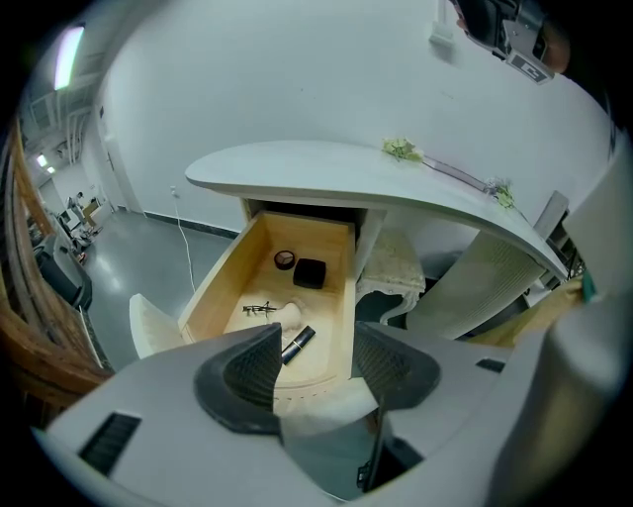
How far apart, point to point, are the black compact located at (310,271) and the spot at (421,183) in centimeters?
The distance is about 26.7cm.

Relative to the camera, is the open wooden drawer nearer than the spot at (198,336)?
Nope

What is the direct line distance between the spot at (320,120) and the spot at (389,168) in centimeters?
Around 49.7cm.

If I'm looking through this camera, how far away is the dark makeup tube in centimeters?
About 23.0cm from the camera.

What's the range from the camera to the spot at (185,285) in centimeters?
Its depth is about 84.5cm.

